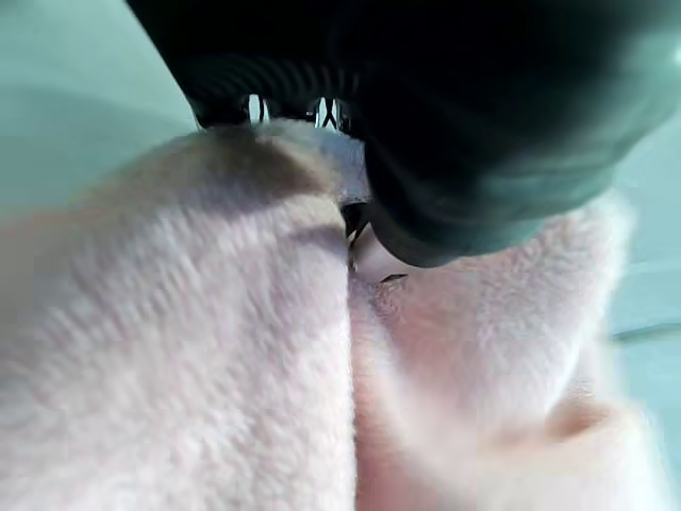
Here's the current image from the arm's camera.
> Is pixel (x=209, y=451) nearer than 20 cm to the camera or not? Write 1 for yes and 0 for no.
1
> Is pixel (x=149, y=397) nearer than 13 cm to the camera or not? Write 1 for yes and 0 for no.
1
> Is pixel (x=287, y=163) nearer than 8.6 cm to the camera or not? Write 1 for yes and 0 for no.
0
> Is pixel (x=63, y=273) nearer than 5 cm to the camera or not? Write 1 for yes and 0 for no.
0
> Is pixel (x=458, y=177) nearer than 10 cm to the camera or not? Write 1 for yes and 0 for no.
1
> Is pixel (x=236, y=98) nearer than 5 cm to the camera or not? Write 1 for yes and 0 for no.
0
